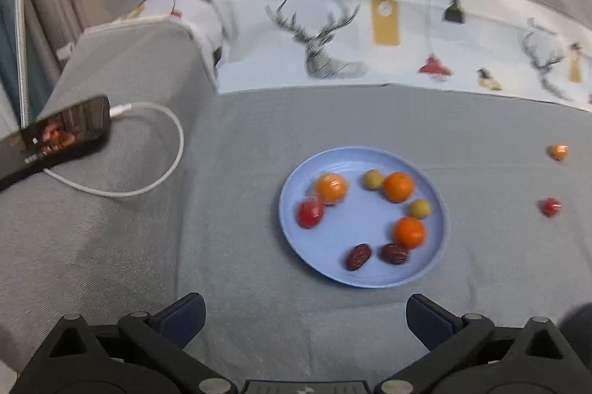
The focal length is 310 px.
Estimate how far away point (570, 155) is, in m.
0.46
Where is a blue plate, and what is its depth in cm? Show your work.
Location: (364, 219)
Opposite edges: (287, 178), (441, 255)
Apparent span = √((441 - 287)² + (255 - 178)²) = 172 px
Real span ≈ 20.4 cm
Distance from the camera = focal length × real span / apparent span = 310 × 20.4 / 172 = 36.8 cm
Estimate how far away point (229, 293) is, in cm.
31.9
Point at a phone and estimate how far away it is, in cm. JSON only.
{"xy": [72, 132], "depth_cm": 21.3}
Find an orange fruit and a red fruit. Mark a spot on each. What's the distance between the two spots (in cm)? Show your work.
Orange fruit: at (399, 187), depth ≈ 37.3 cm
Red fruit: at (311, 211), depth ≈ 35.0 cm
Gap across the image ≈ 11.4 cm
Depth gap = 37.3 - 35.0 = 2.3 cm
Distance = √(gap across the image² + depth gap²) = √(11.4² + 2.3²) = 11.6 cm
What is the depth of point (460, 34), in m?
0.56
